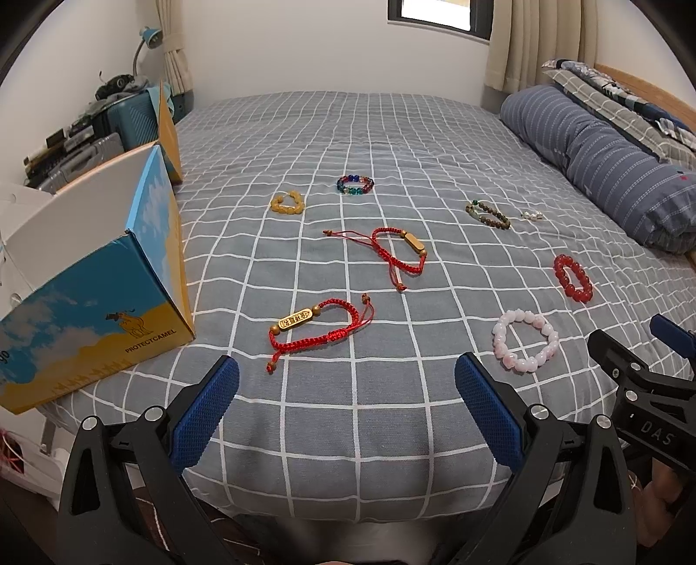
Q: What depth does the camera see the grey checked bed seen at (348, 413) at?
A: 6.4 in.
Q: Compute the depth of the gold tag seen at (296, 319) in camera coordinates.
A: 8.4 in.
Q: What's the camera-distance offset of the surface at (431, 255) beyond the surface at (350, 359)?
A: 3.2 in.
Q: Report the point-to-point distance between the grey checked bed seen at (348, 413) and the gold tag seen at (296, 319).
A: 3.5 in.
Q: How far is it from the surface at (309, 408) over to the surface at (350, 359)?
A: 1.9 in.
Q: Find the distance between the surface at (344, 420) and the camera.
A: 6.3 in.
